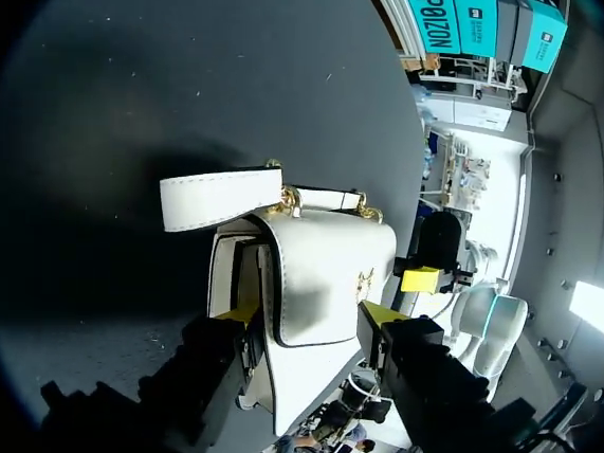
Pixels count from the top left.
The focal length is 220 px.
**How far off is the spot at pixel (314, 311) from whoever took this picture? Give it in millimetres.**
111

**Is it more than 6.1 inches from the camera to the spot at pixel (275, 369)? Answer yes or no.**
no

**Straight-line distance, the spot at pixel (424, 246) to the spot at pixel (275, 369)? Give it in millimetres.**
283

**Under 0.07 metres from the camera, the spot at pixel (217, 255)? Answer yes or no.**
no

